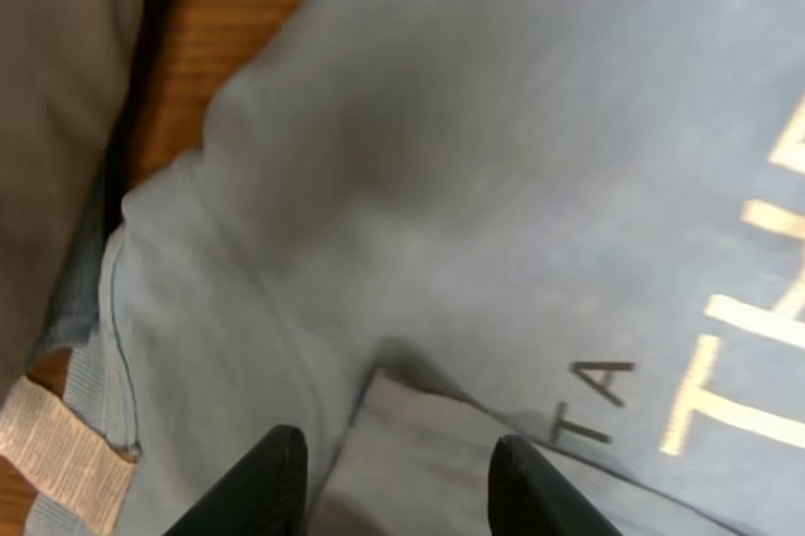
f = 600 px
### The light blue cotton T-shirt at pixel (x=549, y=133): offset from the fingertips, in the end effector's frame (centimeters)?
Right 3cm, then up 4cm, then forward 6cm

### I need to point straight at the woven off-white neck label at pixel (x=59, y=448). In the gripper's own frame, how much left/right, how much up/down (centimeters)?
Left 9cm, then down 5cm

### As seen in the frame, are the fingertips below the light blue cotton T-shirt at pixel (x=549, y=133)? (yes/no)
Yes

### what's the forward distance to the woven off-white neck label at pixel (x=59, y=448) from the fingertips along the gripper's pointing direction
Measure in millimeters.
53mm

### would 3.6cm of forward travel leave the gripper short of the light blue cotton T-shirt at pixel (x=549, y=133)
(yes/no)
Yes

